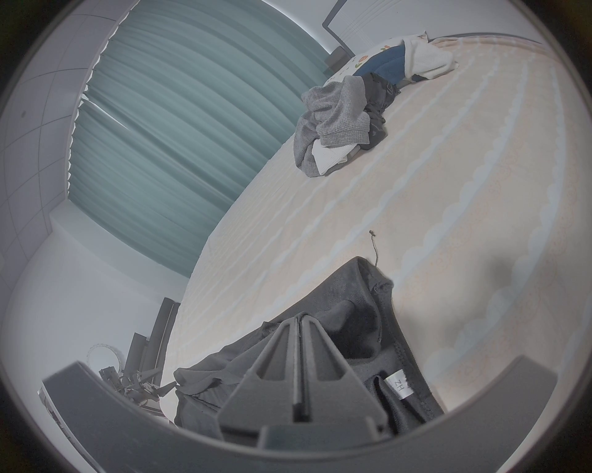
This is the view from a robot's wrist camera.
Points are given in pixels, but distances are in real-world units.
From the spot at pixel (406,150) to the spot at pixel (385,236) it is 5.6 inches.
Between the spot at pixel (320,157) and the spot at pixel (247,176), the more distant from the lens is the spot at pixel (247,176).
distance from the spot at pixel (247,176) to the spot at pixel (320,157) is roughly 53.7 inches
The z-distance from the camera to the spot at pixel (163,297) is 72.1 inches.
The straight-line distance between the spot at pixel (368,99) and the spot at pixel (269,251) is 16.0 inches.
